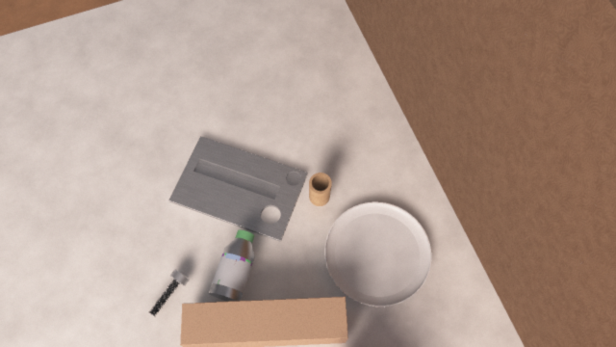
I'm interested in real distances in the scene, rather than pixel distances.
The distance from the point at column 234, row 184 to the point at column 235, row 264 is 0.165 m.
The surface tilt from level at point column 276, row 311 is 0°.
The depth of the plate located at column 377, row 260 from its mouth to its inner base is 0.010 m.
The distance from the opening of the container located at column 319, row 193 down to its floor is 0.062 m.
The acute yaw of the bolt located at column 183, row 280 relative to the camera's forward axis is 34°.
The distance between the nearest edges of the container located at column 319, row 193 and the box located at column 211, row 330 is 0.171 m.
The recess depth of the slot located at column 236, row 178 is 0.006 m.
